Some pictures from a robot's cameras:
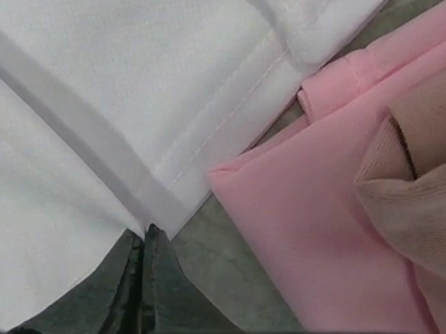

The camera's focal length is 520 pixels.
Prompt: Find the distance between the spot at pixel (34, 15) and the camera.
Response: about 13.1 centimetres

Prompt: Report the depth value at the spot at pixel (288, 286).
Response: about 15.9 centimetres

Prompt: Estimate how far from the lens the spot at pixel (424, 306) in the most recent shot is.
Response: about 16.1 centimetres

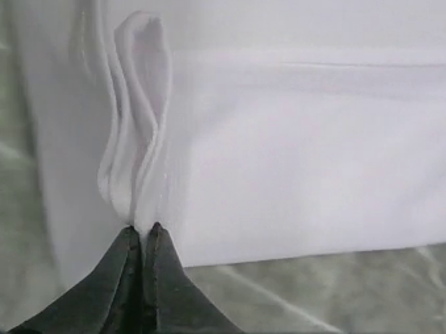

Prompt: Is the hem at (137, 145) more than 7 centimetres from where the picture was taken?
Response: yes

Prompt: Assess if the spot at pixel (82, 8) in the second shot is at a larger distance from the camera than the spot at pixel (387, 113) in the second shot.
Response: no

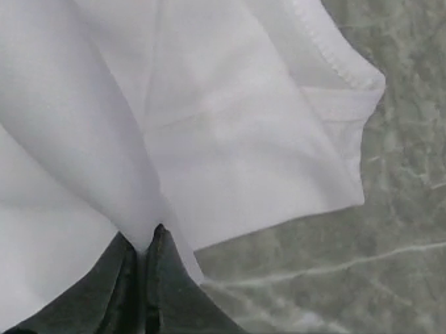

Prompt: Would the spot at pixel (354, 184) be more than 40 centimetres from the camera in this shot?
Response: no

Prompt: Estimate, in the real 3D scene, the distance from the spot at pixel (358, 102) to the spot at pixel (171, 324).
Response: about 17.9 centimetres

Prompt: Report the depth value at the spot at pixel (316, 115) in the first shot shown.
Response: about 14.4 centimetres

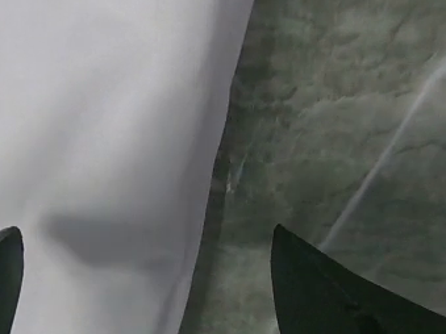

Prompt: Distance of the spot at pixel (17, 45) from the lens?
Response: about 13.8 centimetres

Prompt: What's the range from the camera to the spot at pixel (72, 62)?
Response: about 13.4 centimetres

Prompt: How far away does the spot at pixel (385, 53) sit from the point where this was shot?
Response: about 13.4 centimetres

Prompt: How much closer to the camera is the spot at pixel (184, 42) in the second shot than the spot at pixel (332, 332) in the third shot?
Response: 4.6 centimetres

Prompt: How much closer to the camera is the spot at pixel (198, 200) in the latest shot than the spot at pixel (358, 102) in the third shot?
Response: 9.0 centimetres

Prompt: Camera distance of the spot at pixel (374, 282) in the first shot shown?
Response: about 15.8 centimetres

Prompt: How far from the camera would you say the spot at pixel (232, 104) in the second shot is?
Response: about 23.2 centimetres

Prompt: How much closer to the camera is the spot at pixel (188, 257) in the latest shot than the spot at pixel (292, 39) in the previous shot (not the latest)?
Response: 6.8 centimetres

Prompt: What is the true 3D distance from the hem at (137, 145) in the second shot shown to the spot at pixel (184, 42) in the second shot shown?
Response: about 7.5 centimetres

